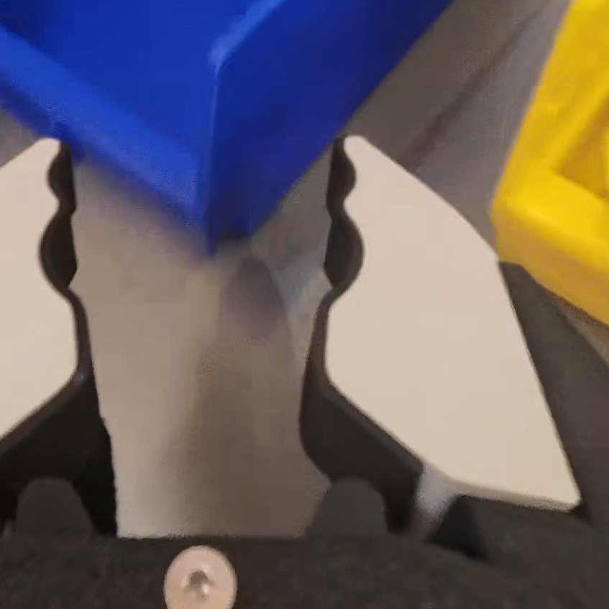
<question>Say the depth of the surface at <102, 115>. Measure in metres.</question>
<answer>0.15 metres</answer>
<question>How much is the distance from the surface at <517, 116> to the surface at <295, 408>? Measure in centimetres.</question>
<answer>13 centimetres</answer>
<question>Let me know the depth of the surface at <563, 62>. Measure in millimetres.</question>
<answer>112 millimetres</answer>
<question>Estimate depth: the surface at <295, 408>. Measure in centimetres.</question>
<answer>18 centimetres</answer>
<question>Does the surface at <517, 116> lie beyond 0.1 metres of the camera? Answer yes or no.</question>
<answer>Yes</answer>
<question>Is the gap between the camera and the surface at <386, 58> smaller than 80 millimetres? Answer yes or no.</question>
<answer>No</answer>
